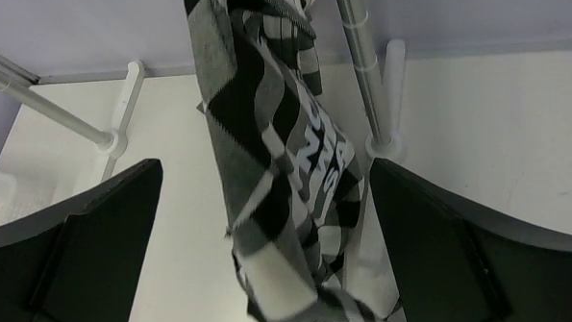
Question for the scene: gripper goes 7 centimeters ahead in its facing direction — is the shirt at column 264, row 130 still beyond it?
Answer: No
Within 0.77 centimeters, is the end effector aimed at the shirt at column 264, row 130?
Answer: No
